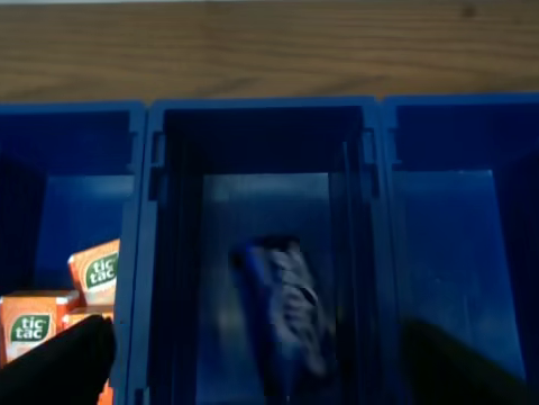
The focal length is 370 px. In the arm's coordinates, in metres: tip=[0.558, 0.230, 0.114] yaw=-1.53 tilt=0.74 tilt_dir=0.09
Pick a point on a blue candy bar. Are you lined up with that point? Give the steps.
Blue candy bar: pixel (285, 304)
Spot straight below the gripper: (269, 310)
Offset right in the picture ≈ 0.007 m
Offset up in the picture ≈ 0.004 m
Picture right, in the arm's axes = (cos(yaw), sin(yaw)) = (cos(-1.53), sin(-1.53)) = (0.041, -0.999)
Picture up, in the arm's axes = (-sin(yaw), cos(yaw)) = (0.999, 0.041)
Move = offset right · picture right + offset up · picture up = 0.007 · (0.041, -0.999) + 0.004 · (0.999, 0.041) = (0.004, -0.007) m
Target = tip + move = (0.558, 0.230) + (0.004, -0.007) = (0.562, 0.223) m
Distance to move = √(0.004² + (-0.007)²) = 0.008 m
Lined up (within 0.02 m)? 0.008 < 0.02, so yes
